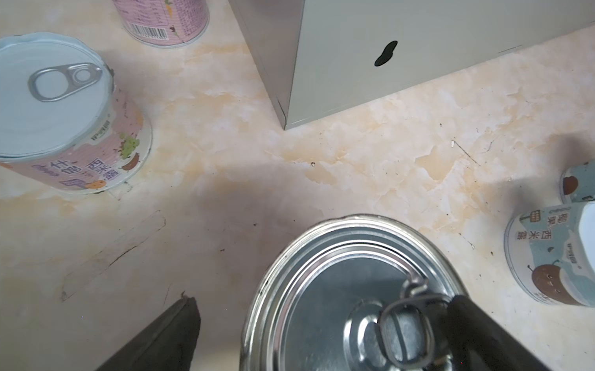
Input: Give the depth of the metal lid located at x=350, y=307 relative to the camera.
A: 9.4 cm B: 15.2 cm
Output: A
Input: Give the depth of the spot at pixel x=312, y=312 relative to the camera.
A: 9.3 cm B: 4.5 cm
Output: A
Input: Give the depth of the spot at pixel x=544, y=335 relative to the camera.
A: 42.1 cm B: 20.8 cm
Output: B
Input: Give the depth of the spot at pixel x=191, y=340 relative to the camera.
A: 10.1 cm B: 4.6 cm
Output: A
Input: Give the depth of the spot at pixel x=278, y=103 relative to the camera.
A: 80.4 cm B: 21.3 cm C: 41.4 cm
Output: B
